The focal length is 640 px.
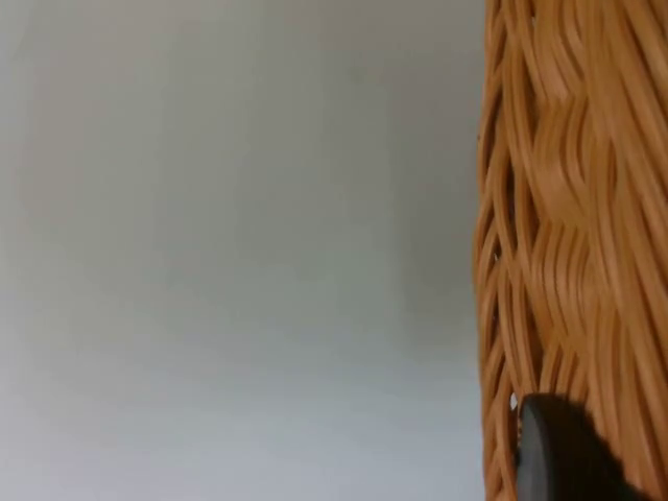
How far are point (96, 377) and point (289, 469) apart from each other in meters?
0.079

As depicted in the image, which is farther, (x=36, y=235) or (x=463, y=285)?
(x=463, y=285)

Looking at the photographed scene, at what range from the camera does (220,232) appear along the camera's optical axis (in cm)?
23.1

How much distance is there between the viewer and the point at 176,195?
0.734 feet

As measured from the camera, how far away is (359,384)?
0.839 feet

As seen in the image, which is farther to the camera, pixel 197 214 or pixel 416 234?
pixel 416 234

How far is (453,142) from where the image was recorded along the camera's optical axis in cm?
27.4

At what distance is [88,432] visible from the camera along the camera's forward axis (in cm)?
21.2

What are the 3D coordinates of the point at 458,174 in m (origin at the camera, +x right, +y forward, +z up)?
(0.052, 0.275, 0.038)

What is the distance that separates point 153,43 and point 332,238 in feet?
0.308

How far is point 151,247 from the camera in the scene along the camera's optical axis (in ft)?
0.723

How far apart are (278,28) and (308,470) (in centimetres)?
16.7

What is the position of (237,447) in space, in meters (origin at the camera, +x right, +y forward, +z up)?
(-0.037, 0.234, -0.067)

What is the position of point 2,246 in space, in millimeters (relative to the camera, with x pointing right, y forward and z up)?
(-104, 201, 5)

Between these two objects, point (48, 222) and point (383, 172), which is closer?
point (48, 222)

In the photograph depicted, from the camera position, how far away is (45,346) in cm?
20.6

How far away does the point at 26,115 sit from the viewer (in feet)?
0.667

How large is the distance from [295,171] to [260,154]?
15mm

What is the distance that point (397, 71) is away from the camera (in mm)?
262

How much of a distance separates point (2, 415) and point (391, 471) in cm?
14.5

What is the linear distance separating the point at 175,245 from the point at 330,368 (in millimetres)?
76
